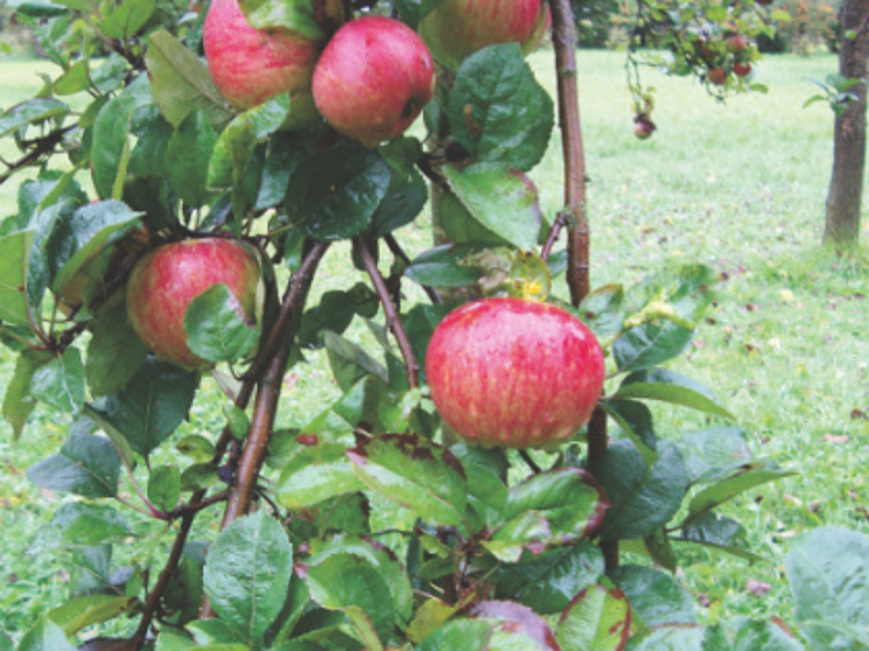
The segment joining the ripe red apple @ column 515, row 372 and the green leaf @ column 249, row 575 has a length of 15.2 centimetres.
From the lens, the ripe red apple @ column 515, row 372 is about 62.7 centimetres away.
In this photo, of the point at column 231, row 598 and the point at column 216, row 455, the one closer to the camera is the point at column 231, row 598.
Looking through the camera, the green leaf @ column 249, row 575 is about 61.2 centimetres away.
The camera depth at the point at column 859, row 556 is 56.9 centimetres.
The point at column 173, row 384 lies at roughly 78.7 centimetres from the camera.
The real-world distance between the point at column 173, row 384 and the point at column 231, row 598 is approximately 20.6 centimetres.
